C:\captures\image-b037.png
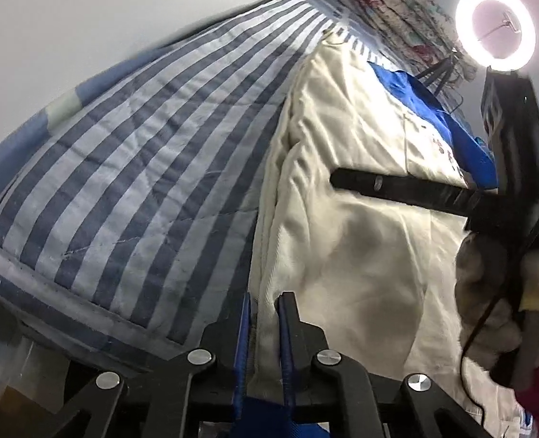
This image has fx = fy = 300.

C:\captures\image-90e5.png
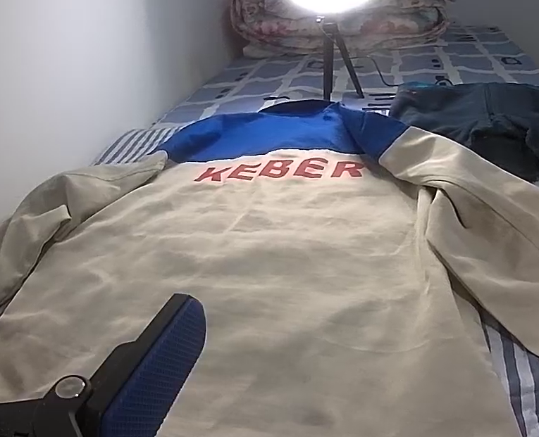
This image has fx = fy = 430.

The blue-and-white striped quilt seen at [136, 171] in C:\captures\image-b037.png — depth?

6.7in

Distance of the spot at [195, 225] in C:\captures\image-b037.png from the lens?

6.9in

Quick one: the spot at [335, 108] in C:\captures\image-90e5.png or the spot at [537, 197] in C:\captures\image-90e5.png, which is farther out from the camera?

The spot at [335, 108] in C:\captures\image-90e5.png

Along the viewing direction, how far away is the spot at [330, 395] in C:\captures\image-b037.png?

2.5in

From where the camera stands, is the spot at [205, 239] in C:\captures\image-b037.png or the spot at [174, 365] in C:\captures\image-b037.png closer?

The spot at [174, 365] in C:\captures\image-b037.png

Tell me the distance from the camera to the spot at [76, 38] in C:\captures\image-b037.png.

5.2in

